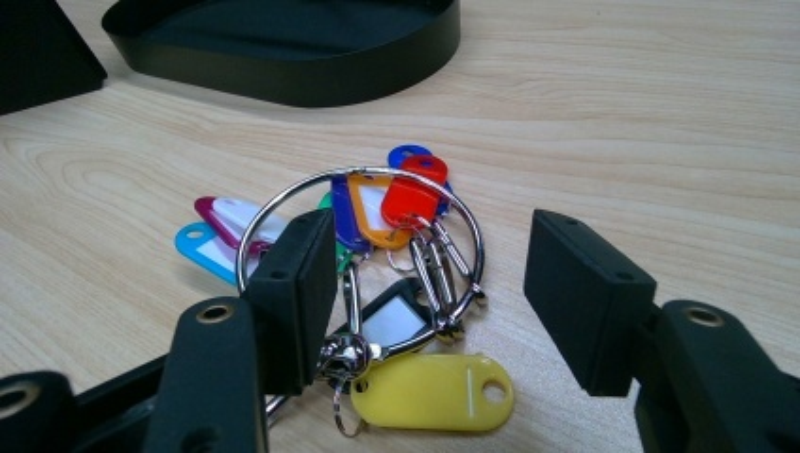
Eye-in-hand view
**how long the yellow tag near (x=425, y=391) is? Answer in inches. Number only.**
1.8

